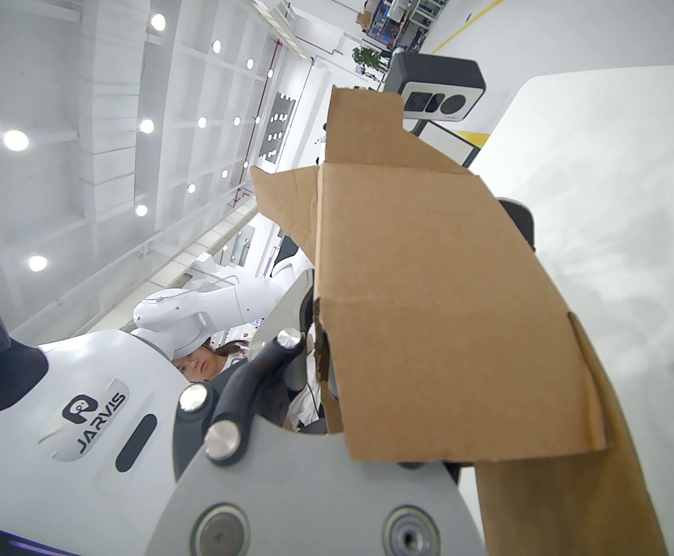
Compute the depth of pixel (286, 123) in camera coordinates. Report lengths in feet.
20.9

Which is closest to the camera between pixel (199, 256) and pixel (398, 392)?
pixel (398, 392)

Which one is deeper in the image, the carton near (446, 326) or pixel (102, 318)?
pixel (102, 318)

Is pixel (201, 306) in front of pixel (184, 241), as seen from the camera? Yes or no?
Yes

Measure pixel (201, 306) to the carton near (446, 326), straight line. Report lengths in feet.
1.8

